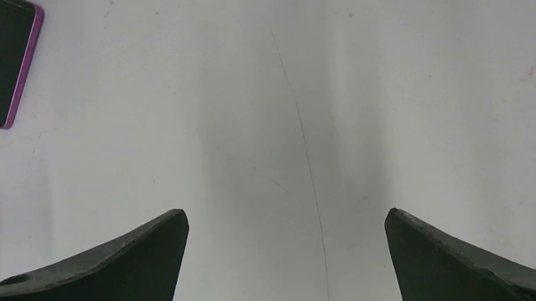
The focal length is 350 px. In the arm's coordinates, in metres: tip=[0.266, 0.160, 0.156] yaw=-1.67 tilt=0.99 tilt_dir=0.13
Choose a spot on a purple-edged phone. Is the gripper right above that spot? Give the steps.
Purple-edged phone: at (20, 16)
Where the gripper would land: (347, 209)
Gap right in the image ≈ -0.358 m
Gap up in the image ≈ 0.218 m
Image right, in the arm's axes = (cos(yaw), sin(yaw)) = (cos(-1.67), sin(-1.67)) = (-0.099, -0.995)
Image up, in the arm's axes = (-sin(yaw), cos(yaw)) = (0.995, -0.099)
Move = gap right × image right + gap up × image up = -0.358 × (-0.099, -0.995) + 0.218 × (0.995, -0.099) = (0.252, 0.335) m
Target = tip + move = (0.266, 0.160) + (0.252, 0.335) = (0.518, 0.495) m
Length of the move = √(0.252² + 0.335²) = 0.419 m
Lined up (within 0.02 m)? 0.419 ≥ 0.02, so no
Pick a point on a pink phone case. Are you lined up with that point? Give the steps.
Pink phone case: at (36, 26)
Where the gripper would land: (347, 209)
Gap right in the image ≈ -0.338 m
Gap up in the image ≈ 0.205 m
Image right, in the arm's axes = (cos(yaw), sin(yaw)) = (cos(-1.67), sin(-1.67)) = (-0.099, -0.995)
Image up, in the arm's axes = (-sin(yaw), cos(yaw)) = (0.995, -0.099)
Move = gap right × image right + gap up × image up = -0.338 × (-0.099, -0.995) + 0.205 × (0.995, -0.099) = (0.237, 0.316) m
Target = tip + move = (0.266, 0.160) + (0.237, 0.316) = (0.503, 0.476) m
Length of the move = √(0.237² + 0.316²) = 0.395 m
Lined up (within 0.02 m)? 0.395 ≥ 0.02, so no
